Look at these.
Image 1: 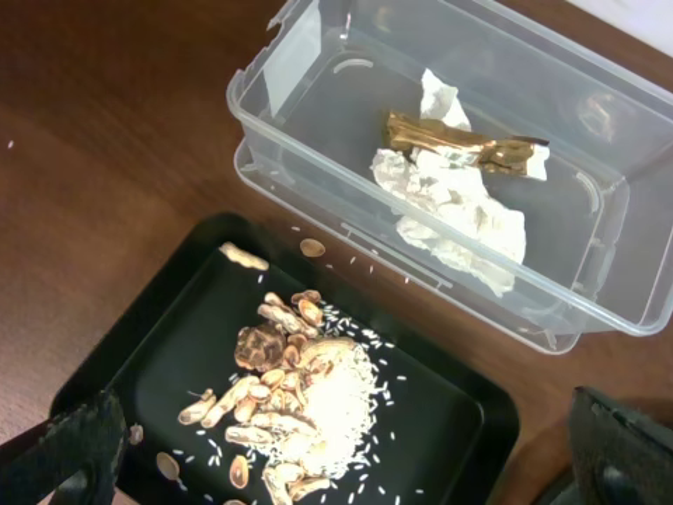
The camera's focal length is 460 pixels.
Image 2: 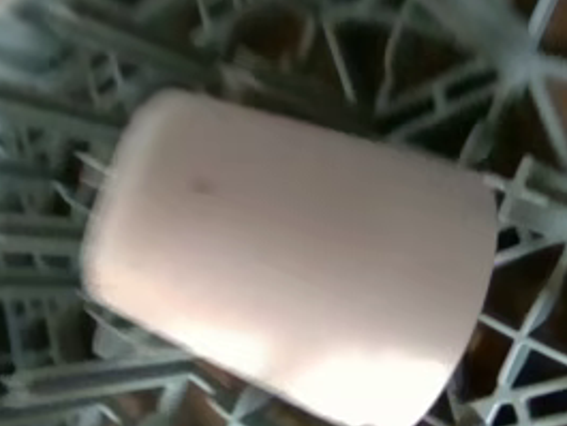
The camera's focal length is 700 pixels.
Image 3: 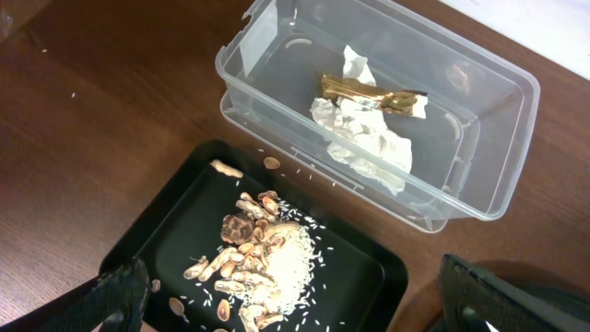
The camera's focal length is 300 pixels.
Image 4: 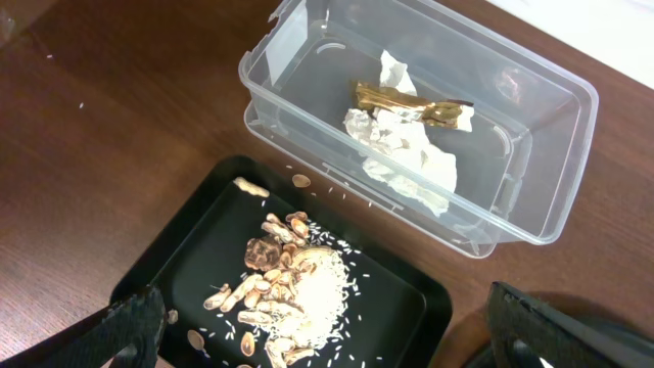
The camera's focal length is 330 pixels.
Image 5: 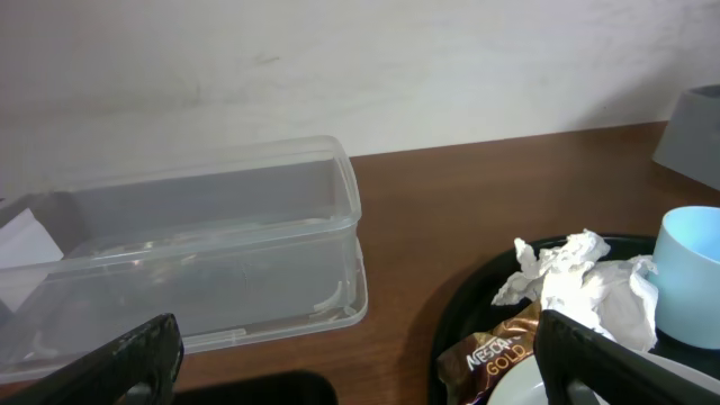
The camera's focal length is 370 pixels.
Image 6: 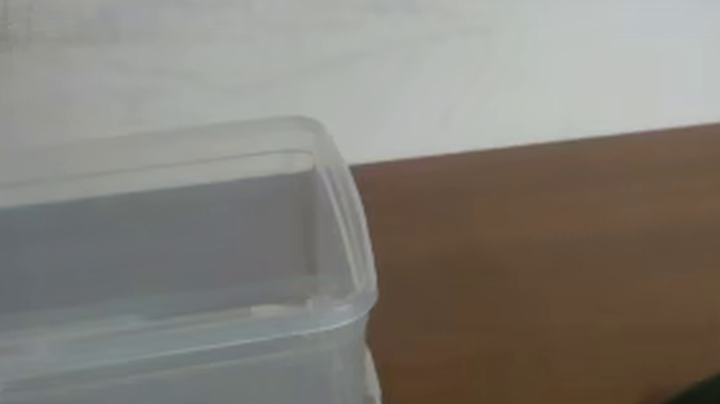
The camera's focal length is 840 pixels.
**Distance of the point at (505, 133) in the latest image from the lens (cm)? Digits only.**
64.1

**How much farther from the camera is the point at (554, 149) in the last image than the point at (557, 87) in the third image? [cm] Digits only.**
17.0

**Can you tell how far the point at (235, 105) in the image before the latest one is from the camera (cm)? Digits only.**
55.6

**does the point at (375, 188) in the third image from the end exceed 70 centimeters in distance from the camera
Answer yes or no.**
no

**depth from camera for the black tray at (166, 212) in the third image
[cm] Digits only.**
33.4

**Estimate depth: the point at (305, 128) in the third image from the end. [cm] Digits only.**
33.5

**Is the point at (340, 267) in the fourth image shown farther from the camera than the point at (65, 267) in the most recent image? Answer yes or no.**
no

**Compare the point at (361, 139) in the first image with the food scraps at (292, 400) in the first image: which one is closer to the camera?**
food scraps at (292, 400) in the first image

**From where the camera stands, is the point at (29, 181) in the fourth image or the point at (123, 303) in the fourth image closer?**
point at (123, 303) in the fourth image

